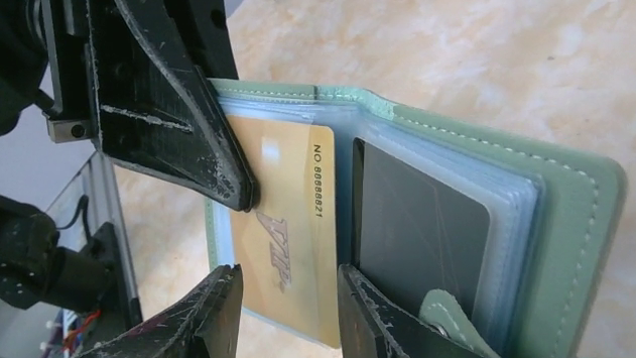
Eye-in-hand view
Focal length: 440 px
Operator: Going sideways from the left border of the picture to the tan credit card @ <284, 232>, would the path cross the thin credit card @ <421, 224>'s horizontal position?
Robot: no
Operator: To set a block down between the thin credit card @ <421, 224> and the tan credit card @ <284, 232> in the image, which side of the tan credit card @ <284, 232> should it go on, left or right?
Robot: right
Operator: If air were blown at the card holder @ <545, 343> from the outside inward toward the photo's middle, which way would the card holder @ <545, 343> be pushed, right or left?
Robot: left
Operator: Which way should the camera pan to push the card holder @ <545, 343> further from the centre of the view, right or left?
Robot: left
